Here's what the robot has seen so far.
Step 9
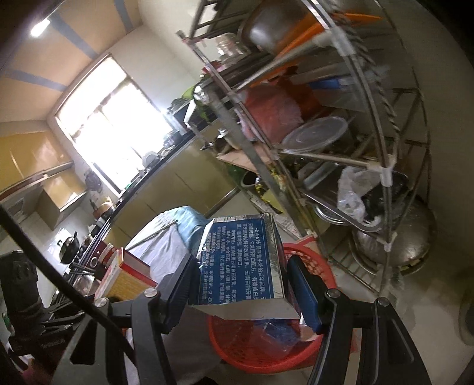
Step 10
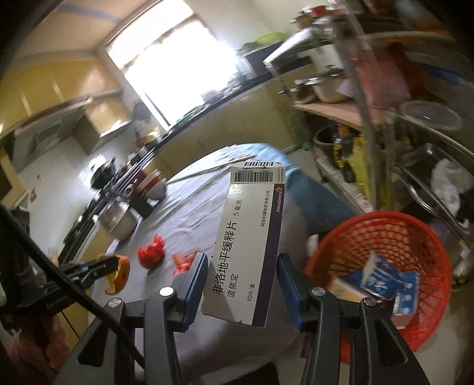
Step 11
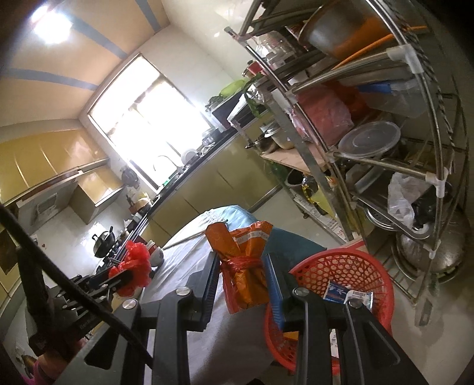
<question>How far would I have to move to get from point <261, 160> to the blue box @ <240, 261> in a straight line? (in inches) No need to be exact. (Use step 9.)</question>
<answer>18 inches</answer>
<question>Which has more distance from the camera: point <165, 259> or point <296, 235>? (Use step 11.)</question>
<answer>point <165, 259></answer>
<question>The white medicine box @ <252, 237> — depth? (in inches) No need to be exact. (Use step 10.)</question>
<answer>5 inches</answer>
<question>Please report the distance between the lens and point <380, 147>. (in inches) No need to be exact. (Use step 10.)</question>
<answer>15 inches</answer>
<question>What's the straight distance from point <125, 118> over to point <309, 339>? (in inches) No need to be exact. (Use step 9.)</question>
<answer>101 inches</answer>
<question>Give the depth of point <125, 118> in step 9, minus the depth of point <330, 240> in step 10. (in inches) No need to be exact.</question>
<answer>58 inches</answer>
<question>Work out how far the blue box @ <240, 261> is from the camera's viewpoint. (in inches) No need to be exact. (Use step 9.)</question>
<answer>4 inches</answer>
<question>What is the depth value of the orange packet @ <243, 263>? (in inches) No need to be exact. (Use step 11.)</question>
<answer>5 inches</answer>
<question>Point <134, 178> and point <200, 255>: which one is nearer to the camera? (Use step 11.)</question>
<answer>point <200, 255></answer>
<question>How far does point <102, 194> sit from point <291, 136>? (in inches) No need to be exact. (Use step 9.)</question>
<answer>95 inches</answer>
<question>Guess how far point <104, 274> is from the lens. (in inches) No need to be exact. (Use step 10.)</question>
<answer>6 inches</answer>
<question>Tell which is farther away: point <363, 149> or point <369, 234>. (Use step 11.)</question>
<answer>point <369, 234></answer>
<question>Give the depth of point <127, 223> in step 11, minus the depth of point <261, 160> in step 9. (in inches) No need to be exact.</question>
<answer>53 inches</answer>
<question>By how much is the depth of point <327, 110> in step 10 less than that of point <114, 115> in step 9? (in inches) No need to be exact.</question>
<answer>44 inches</answer>
